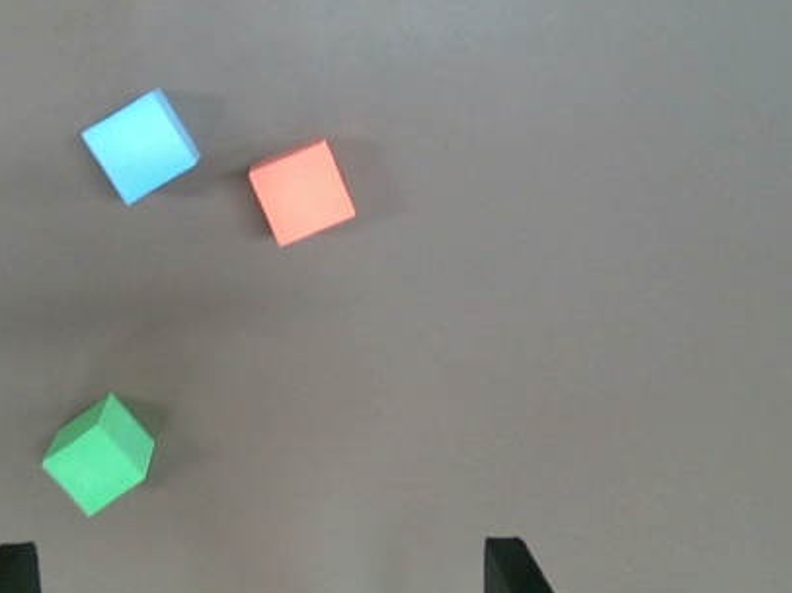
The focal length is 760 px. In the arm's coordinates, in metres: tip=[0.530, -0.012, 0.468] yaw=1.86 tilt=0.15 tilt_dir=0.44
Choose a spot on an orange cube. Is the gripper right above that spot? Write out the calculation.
Orange cube: at (301, 192)
Where the gripper would land: (279, 212)
Gap right in the picture: about 0.017 m
Gap up in the picture: about 0.015 m
Picture right, in the arm's axes = (cos(yaw), sin(yaw)) = (cos(1.86), sin(1.86)) = (-0.285, 0.958)
Picture up, in the arm's axes = (-sin(yaw), cos(yaw)) = (-0.958, -0.285)
Move = gap right * picture right + gap up * picture up = 0.017 * (-0.285, 0.958) + 0.015 * (-0.958, -0.285) = (-0.019, 0.012) m
Goal = tip + move = (0.530, -0.012) + (-0.019, 0.012) = (0.511, 0.000) m
Length of the move = sqrt((-0.019)^2 + 0.012^2) = 0.022 m
Lined up (within 0.02 m)? 0.022 >= 0.02, so no
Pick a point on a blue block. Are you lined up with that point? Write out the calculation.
Blue block: at (141, 147)
Where the gripper would land: (279, 212)
Gap right in the picture: about -0.098 m
Gap up in the picture: about 0.049 m
Picture right, in the arm's axes = (cos(yaw), sin(yaw)) = (cos(1.86), sin(1.86)) = (-0.285, 0.958)
Picture up, in the arm's axes = (-sin(yaw), cos(yaw)) = (-0.958, -0.285)
Move = gap right * picture right + gap up * picture up = -0.098 * (-0.285, 0.958) + 0.049 * (-0.958, -0.285) = (-0.019, -0.108) m
Goal = tip + move = (0.530, -0.012) + (-0.019, -0.108) = (0.511, -0.120) m
Length of the move = sqrt((-0.019)^2 + (-0.108)^2) = 0.110 m
Lined up (within 0.02 m)? 0.110 >= 0.02, so no
